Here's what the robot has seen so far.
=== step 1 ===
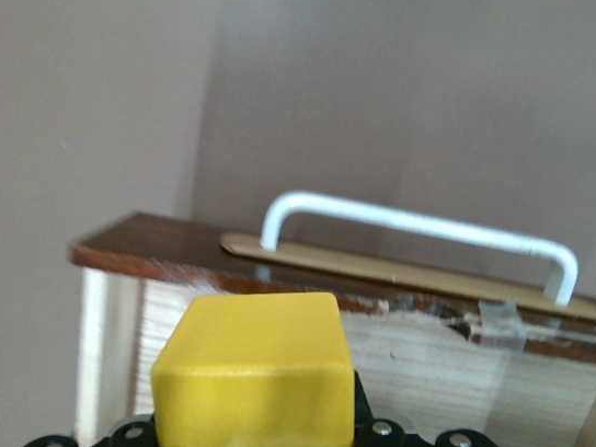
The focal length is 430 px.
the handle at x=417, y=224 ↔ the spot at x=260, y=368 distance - 13 centimetres
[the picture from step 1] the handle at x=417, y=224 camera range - 21 centimetres
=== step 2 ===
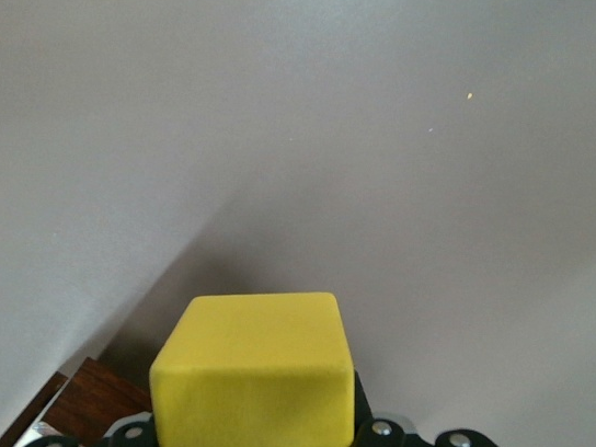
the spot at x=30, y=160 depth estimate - 40 centimetres
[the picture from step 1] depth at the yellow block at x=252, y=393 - 10 centimetres
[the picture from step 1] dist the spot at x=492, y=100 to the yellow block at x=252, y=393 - 32 centimetres
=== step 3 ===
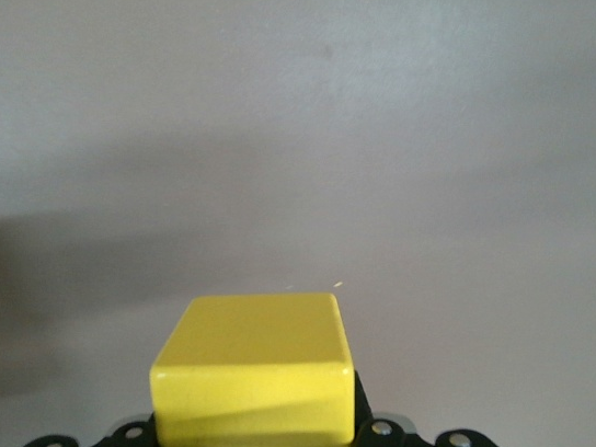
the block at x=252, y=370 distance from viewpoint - 10 centimetres
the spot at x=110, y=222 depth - 36 centimetres
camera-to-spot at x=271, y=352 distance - 11 centimetres
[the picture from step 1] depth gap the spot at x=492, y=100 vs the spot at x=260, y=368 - 23 centimetres
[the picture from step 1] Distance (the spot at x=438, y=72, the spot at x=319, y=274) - 21 centimetres
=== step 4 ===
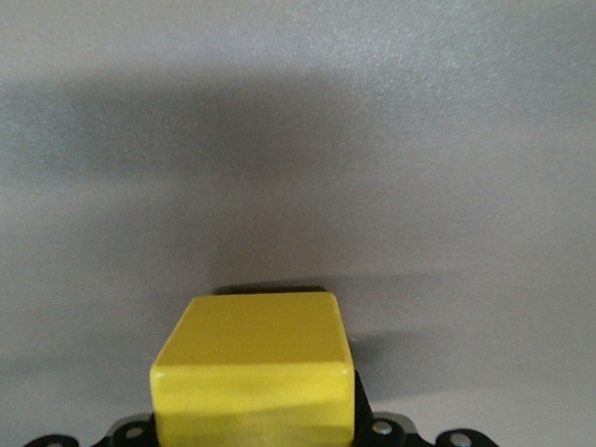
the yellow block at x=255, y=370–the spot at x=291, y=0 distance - 10 centimetres
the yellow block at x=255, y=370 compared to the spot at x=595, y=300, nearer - the yellow block at x=255, y=370
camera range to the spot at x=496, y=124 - 13 centimetres
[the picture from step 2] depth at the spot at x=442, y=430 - 51 centimetres
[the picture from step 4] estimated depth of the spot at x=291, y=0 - 12 centimetres
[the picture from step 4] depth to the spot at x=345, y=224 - 14 centimetres
